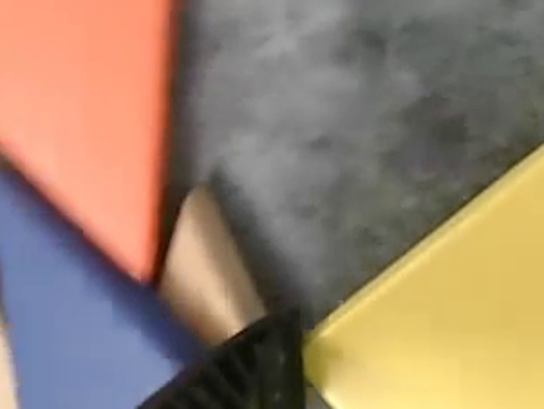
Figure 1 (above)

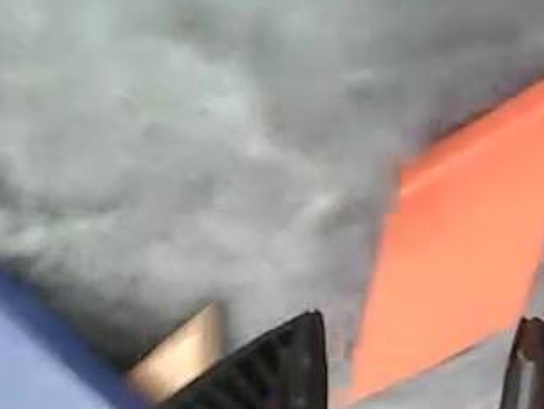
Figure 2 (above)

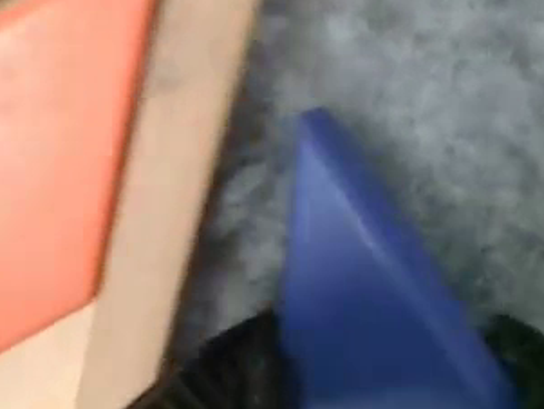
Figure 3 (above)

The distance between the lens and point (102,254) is 11 cm.
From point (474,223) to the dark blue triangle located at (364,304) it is 2 cm.
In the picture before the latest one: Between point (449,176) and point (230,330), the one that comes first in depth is point (449,176).
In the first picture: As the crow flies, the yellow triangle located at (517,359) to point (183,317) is 5 cm.
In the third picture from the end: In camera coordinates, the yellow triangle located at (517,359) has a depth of 11 cm.
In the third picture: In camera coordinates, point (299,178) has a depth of 11 cm.
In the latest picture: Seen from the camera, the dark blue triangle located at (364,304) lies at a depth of 11 cm.
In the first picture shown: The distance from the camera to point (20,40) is 11 cm.
